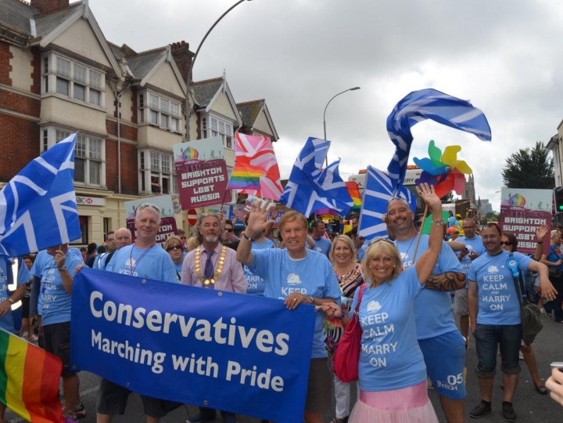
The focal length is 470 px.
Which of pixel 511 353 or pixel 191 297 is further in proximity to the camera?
pixel 511 353

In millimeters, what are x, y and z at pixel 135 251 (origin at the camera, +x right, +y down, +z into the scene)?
(-1266, 350, 4089)

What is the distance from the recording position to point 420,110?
3.92m

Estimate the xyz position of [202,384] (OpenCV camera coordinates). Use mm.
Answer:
(-571, 1254, 3419)

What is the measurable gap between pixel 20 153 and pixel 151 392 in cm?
1620

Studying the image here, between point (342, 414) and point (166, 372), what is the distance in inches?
74.3

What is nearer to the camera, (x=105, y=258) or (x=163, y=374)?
(x=163, y=374)

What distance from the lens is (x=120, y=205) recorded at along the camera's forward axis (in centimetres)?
2060

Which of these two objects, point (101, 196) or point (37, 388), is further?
point (101, 196)

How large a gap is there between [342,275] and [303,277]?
5.35 ft

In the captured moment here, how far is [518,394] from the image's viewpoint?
5.22 m

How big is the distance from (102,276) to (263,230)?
56.6 inches

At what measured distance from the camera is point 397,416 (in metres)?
2.83

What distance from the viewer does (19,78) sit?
17050mm

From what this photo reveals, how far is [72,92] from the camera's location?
1846cm

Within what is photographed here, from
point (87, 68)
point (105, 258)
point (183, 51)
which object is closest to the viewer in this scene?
point (105, 258)

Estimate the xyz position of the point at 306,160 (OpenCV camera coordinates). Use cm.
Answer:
(37, -76, 696)

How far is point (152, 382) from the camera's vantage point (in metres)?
3.55

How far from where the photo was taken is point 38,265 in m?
5.07

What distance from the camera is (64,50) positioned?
18.0 meters

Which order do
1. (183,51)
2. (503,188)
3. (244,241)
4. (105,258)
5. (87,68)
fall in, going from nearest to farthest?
(244,241) → (105,258) → (503,188) → (87,68) → (183,51)

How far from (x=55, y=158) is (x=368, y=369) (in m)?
3.45

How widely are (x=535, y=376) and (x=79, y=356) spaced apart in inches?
187
